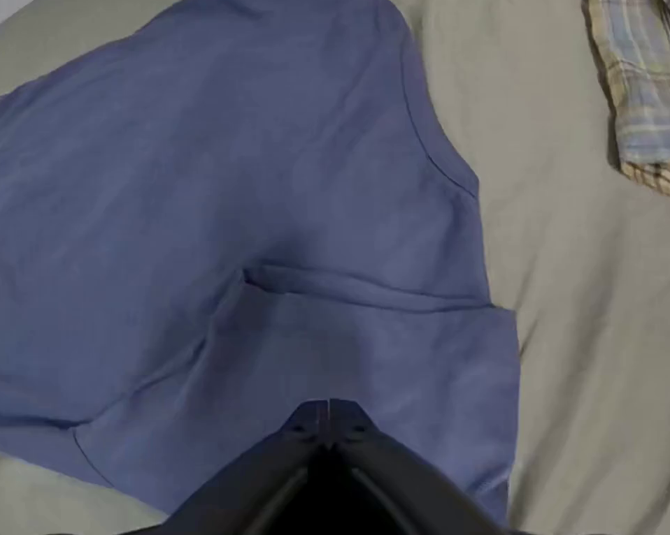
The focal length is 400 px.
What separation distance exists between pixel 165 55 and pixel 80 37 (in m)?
0.254

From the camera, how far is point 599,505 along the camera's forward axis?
0.143 metres

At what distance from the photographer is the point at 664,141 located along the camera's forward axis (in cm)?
20.2

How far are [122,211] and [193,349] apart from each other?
129mm

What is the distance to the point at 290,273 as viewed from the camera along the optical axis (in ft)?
0.725

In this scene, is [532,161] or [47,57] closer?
[532,161]

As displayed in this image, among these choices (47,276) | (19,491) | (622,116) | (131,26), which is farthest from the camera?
(131,26)

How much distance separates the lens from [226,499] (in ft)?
0.218

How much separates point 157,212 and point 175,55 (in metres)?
0.211

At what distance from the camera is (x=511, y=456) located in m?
0.163

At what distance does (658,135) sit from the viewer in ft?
0.674

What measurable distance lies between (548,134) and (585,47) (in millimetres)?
133

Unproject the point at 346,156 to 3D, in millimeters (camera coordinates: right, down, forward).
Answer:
(8, -73, 253)

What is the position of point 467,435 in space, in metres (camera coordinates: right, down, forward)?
(0.062, 0.080, 0.171)

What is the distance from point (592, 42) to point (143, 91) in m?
0.432

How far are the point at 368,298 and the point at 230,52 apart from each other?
11.09 inches

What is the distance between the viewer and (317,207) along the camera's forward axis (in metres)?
0.239

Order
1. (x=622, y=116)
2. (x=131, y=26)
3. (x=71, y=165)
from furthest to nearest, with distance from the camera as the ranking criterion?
(x=131, y=26)
(x=71, y=165)
(x=622, y=116)

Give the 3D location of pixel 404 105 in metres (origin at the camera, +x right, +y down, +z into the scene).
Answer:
(0.051, -0.117, 0.268)

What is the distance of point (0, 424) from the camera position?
0.203 meters

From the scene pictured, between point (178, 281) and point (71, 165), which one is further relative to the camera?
point (71, 165)

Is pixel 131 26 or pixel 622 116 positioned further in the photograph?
pixel 131 26

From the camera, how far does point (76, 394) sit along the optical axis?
20.9 cm
